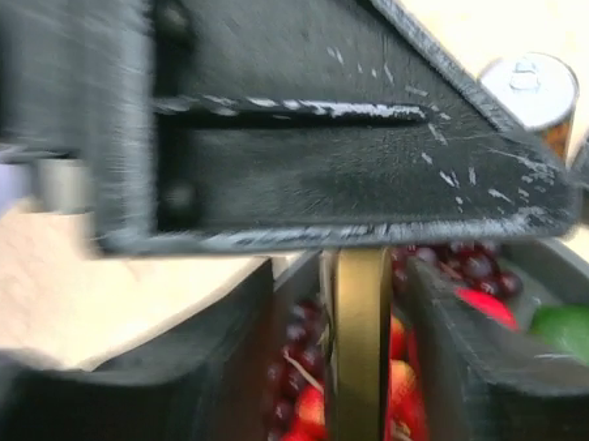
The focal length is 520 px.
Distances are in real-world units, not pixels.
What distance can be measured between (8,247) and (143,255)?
60.5cm

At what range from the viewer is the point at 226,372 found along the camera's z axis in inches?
3.25

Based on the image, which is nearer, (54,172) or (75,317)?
(54,172)

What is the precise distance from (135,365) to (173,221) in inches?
0.98

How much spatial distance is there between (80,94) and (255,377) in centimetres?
6.3

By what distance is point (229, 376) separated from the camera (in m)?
0.085

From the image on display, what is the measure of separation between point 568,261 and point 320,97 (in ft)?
1.006

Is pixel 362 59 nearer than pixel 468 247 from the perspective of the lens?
Yes

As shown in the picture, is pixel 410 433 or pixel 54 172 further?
pixel 410 433

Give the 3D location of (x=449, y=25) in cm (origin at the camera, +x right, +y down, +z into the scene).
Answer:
(17.6, -22.1, 56.0)

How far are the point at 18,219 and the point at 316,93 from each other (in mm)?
627

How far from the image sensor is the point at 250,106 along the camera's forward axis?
8.5cm

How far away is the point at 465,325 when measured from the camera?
9.0 centimetres

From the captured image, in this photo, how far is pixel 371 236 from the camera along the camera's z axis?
9.0cm

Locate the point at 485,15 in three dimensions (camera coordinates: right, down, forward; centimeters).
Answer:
(21.4, -23.1, 55.1)

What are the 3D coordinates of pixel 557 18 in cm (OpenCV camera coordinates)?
(28.0, -21.6, 51.6)

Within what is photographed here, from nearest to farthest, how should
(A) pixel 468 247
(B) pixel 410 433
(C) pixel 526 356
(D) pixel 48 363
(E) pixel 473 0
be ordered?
1. (C) pixel 526 356
2. (B) pixel 410 433
3. (A) pixel 468 247
4. (D) pixel 48 363
5. (E) pixel 473 0

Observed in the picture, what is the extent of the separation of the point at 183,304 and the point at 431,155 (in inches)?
16.97

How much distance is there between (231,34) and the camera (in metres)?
0.089

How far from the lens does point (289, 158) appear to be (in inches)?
3.59

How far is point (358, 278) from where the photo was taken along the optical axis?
0.321 feet

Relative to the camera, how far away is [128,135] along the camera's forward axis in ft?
0.258

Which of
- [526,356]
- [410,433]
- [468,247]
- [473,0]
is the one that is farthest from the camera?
[473,0]
